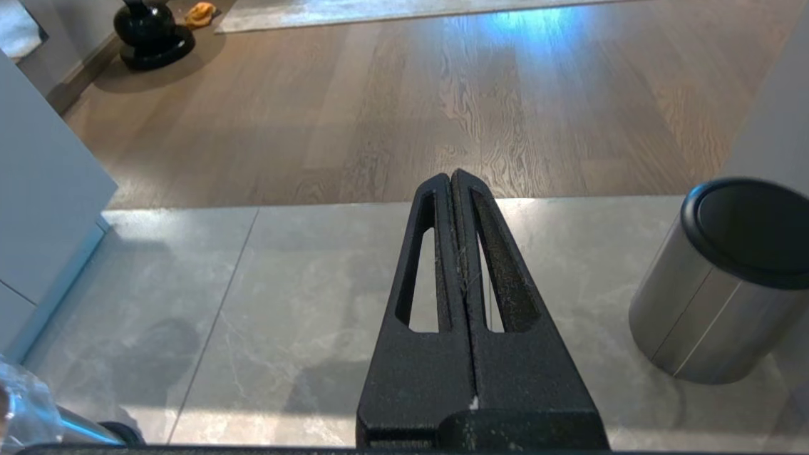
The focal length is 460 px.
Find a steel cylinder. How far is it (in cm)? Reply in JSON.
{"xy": [733, 282], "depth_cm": 60.7}
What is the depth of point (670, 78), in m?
1.360
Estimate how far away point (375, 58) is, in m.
1.611
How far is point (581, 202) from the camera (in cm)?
107.4
